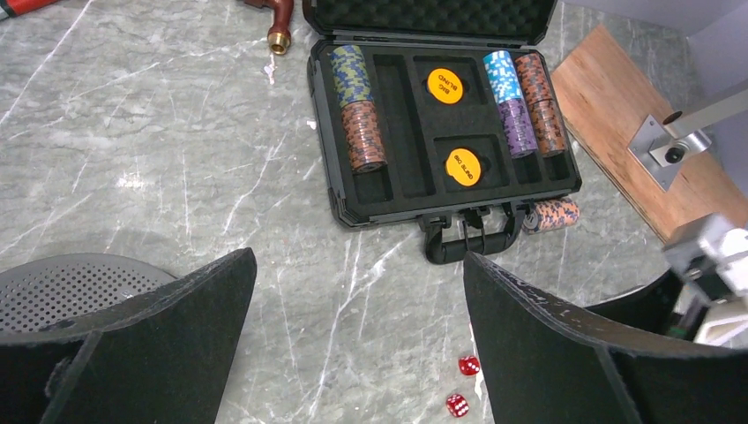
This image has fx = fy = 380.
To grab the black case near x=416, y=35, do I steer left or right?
right
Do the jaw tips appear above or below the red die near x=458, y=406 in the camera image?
above
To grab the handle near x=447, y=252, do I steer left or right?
right
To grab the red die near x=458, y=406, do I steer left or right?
right
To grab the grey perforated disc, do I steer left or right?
left
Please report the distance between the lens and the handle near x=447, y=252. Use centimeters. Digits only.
44.6
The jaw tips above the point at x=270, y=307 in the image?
yes
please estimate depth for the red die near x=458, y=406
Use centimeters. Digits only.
42.2
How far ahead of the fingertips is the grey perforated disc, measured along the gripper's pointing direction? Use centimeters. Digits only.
5.1
